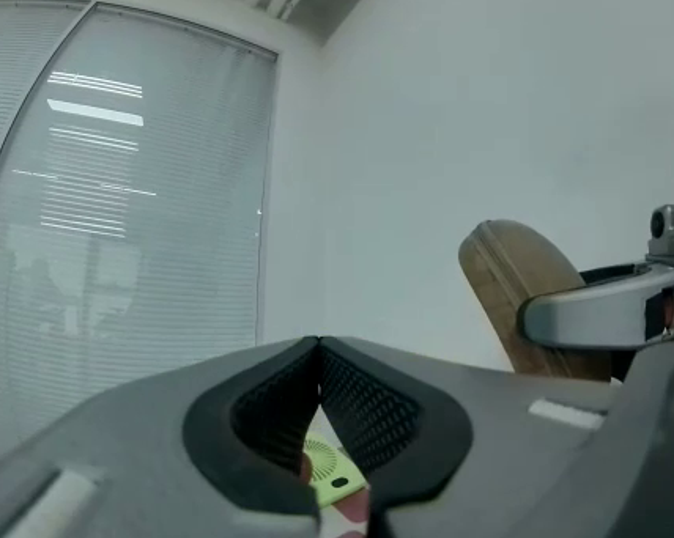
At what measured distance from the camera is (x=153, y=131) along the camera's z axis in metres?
0.645

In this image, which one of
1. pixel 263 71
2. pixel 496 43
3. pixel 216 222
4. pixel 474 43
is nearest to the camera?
pixel 496 43

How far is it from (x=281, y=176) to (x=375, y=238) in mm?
507

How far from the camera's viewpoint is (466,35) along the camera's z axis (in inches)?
18.11

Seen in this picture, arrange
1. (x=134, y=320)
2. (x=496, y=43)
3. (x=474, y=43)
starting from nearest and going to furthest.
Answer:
(x=496, y=43), (x=474, y=43), (x=134, y=320)

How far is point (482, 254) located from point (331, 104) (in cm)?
119.2

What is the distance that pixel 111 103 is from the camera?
20.79 inches

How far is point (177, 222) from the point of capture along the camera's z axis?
0.714 metres

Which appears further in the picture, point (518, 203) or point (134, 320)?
point (134, 320)

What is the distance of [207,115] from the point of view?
0.771m

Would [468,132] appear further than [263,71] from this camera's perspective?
No

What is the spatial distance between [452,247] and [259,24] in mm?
1589

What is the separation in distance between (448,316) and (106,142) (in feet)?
3.988

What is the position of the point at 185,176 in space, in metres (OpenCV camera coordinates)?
(-0.561, -0.324, 0.727)

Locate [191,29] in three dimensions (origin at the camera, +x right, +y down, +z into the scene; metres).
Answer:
(-0.727, -1.180, 0.684)

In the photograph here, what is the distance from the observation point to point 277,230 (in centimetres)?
92.7

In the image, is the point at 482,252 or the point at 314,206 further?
the point at 314,206

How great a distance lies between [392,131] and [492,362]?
2.380ft

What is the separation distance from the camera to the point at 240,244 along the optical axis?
33.64 inches

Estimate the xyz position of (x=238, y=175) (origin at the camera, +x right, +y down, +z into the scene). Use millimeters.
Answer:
(-398, -371, 856)

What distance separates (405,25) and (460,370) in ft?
3.783

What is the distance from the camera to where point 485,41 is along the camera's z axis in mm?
422

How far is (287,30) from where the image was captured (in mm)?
1014
